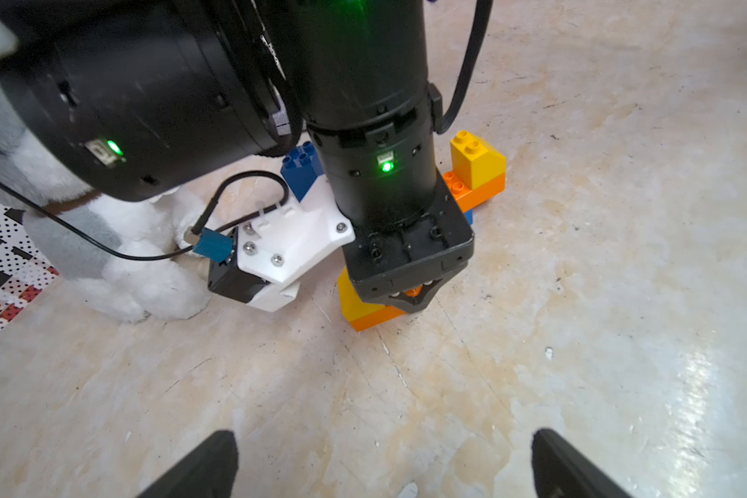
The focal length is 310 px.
how much do we translate the arm in the plane at right angles to the fingers to target the blue brick at <300, 166> The offset is 2.8 inches left and 1.7 inches up.
how much do we translate the arm in the plane at right angles to the fingers to target the orange crossbar at <476, 193> The offset is 3.1 inches right and 1.0 inches up.
Please estimate how far the blue brick at <300, 166> lies ahead of the gripper tips along its pointing axis. Approx. 8.7 inches.
Robot self-check: advance 10 inches in gripper direction; still short of the orange crossbar at <476, 193>? (Y/N) N
